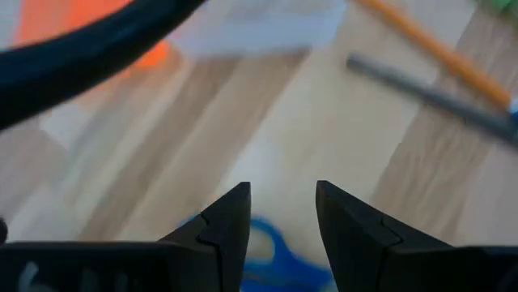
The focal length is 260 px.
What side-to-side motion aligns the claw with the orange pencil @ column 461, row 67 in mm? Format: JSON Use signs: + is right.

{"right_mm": 122}

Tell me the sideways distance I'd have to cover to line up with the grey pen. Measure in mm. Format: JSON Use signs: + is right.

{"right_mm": 134}

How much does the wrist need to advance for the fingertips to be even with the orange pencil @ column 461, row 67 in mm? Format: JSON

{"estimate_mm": 83}

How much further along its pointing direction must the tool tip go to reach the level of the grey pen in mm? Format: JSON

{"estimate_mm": 57}

